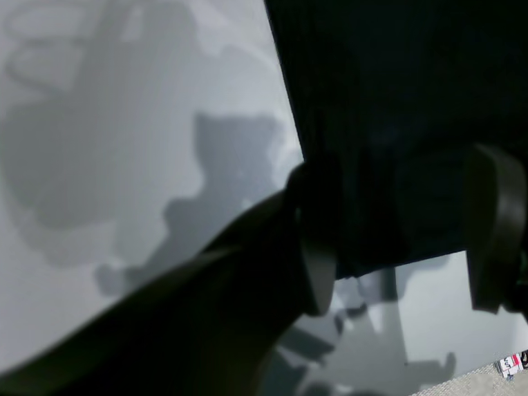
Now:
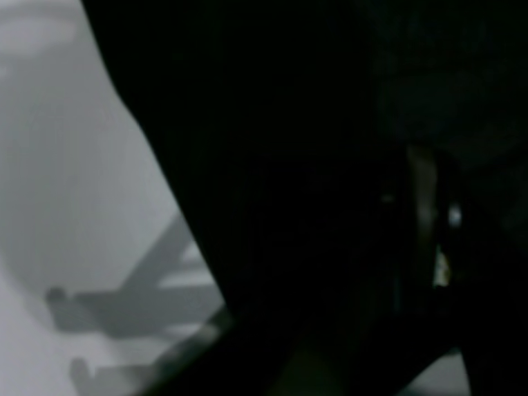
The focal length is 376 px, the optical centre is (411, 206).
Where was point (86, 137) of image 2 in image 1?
[245, 130]
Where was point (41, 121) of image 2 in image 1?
[223, 120]
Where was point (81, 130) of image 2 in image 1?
[243, 126]
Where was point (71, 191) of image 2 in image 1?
[230, 157]
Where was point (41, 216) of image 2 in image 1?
[210, 169]
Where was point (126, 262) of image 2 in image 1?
[252, 198]
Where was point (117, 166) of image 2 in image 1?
[258, 146]
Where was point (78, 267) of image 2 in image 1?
[224, 199]
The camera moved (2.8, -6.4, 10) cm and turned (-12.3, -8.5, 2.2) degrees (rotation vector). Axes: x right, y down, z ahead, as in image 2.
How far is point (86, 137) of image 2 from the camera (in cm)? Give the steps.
Match in image 1: (245, 130)
Lens distortion: small
Without the rotation = (245, 130) rotated by (12.3, 8.5, -2.2) degrees = (295, 53)
Shift in x = 295 − 86 = 209 px
Pixels from centre = 295 − 411 = -116 px
Depth = (focal length × move right − pixels from centre × move ahead) / shift = (376 × 2.8 − (-116) × 10) / 209 = (1052.8 − (-1160)) / 209 = 2212.8 / 209 = 10.6 cm
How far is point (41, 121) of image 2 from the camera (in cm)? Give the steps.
Match in image 1: (223, 120)
Lens distortion: too large to triangulate
Depth by eye ≈ 10.3 cm
